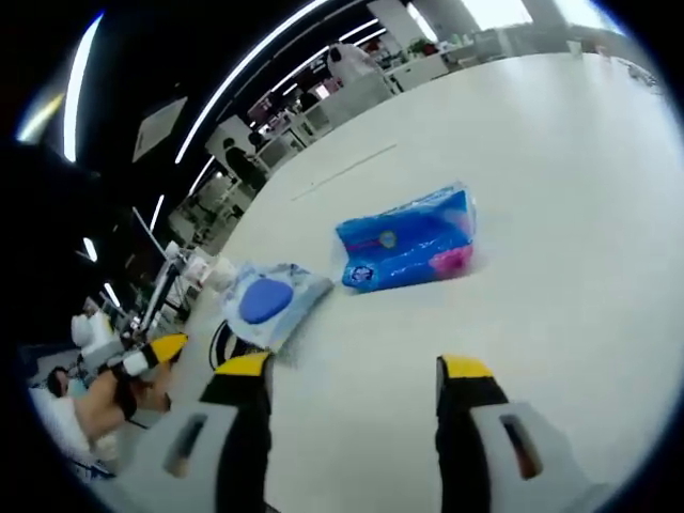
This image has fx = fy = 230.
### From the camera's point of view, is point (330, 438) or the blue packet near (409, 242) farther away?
The blue packet near (409, 242).

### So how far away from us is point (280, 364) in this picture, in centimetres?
22.3 centimetres.

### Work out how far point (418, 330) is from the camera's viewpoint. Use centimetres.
16.0 centimetres.

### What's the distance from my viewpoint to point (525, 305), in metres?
0.117 metres.

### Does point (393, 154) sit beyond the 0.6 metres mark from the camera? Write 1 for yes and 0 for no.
0

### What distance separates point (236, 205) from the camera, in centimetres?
419.1 centimetres.

